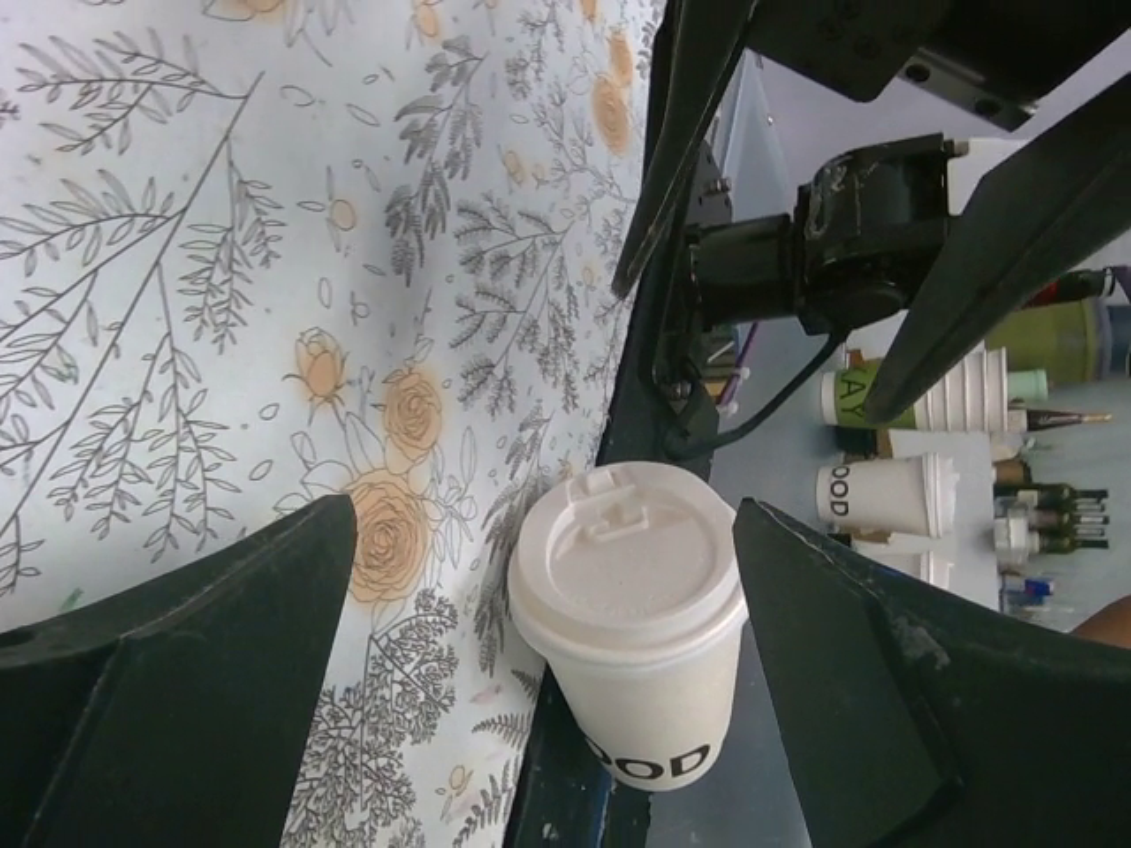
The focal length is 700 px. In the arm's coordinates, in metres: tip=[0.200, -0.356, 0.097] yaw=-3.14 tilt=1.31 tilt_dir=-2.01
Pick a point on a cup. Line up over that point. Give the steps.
Cup: pixel (622, 582)
Going straight down, the gripper lands at: (305, 522)
Offset right in the picture: about 0.088 m
Offset up in the picture: about -0.016 m
Picture right, in the arm's axes = (cos(yaw), sin(yaw)) = (cos(-3.14), sin(-3.14)) = (-1.000, -0.002)
Picture up, in the arm's axes = (-sin(yaw), cos(yaw)) = (0.002, -1.000)
Move = offset right * picture right + offset up * picture up = 0.088 * (-1.000, -0.002) + (-0.016) * (0.002, -1.000) = (-0.088, 0.016) m
Goal = tip + move = (0.200, -0.356) + (-0.088, 0.016) = (0.112, -0.340) m
Length of the move = sqrt((-0.088)^2 + 0.016^2) = 0.089 m
Lined up already (within 0.02 m)? 0.089 >= 0.02, so no
